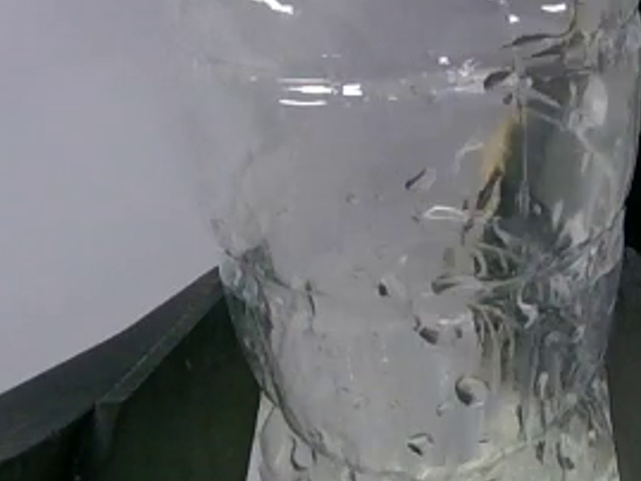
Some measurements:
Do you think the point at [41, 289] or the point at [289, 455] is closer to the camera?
the point at [289, 455]
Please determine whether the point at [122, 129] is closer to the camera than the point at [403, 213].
no
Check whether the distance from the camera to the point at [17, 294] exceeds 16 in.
yes
